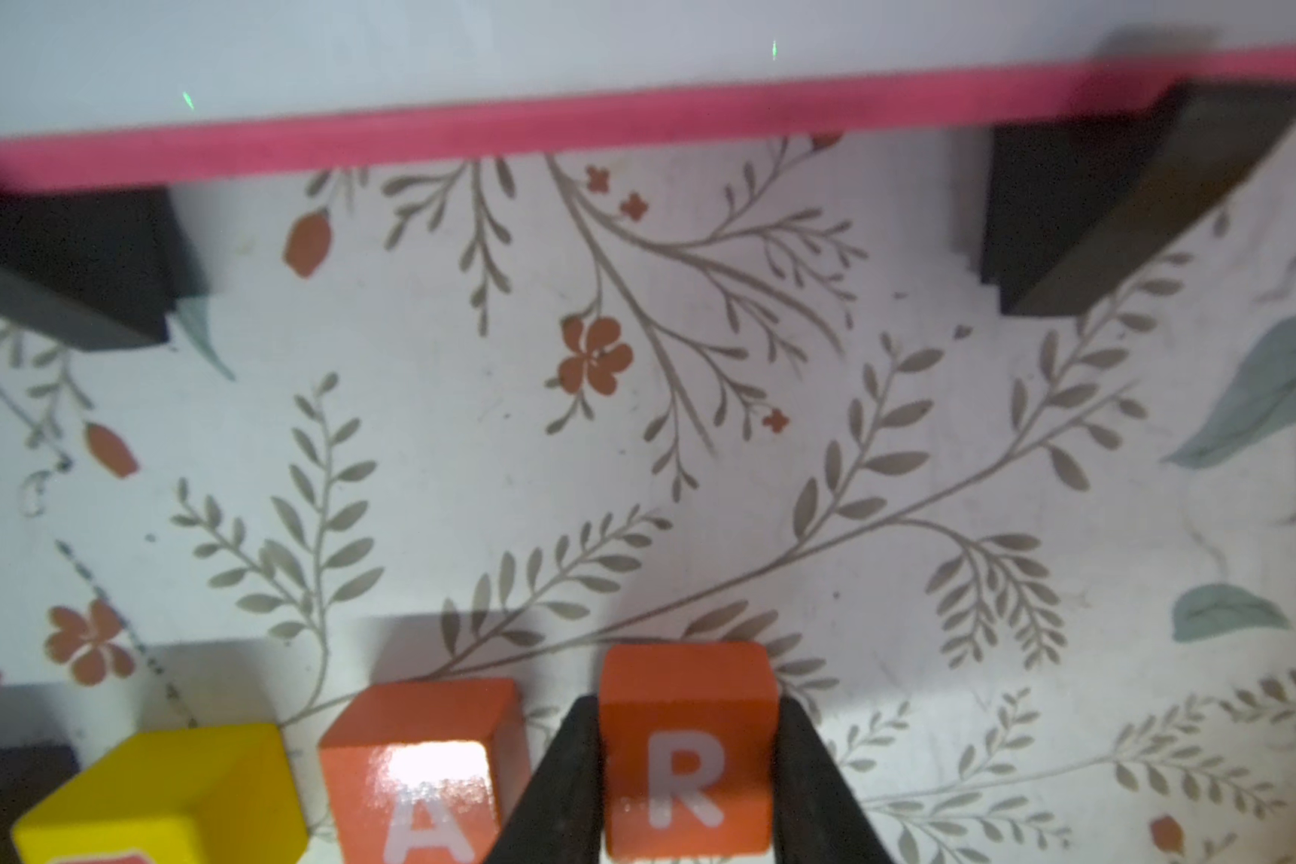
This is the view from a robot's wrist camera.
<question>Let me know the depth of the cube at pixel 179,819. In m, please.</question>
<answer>0.081 m</answer>
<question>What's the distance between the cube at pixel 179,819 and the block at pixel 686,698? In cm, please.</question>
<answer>8.3 cm</answer>
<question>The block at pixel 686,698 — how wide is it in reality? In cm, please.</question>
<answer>2.8 cm</answer>
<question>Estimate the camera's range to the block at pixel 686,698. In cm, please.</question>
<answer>8.2 cm</answer>
